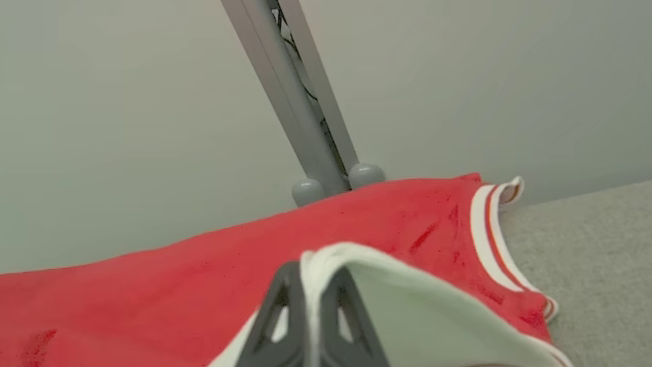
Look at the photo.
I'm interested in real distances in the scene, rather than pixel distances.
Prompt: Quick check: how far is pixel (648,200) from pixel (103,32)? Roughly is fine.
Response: The actual distance between pixel (648,200) and pixel (103,32) is close to 0.48 meters.

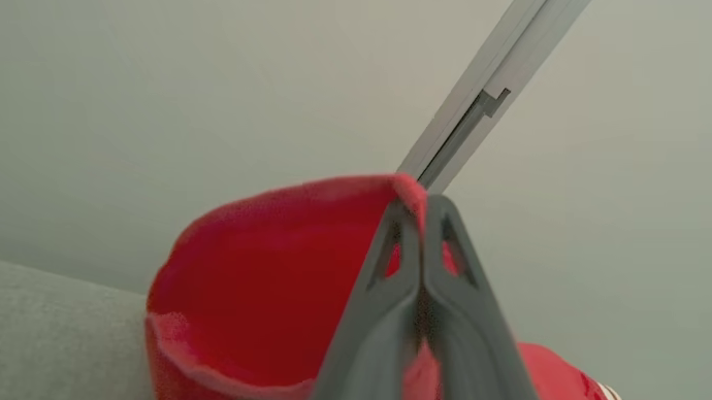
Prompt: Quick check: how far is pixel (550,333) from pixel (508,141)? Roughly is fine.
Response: The actual distance between pixel (550,333) and pixel (508,141) is close to 0.32 meters.

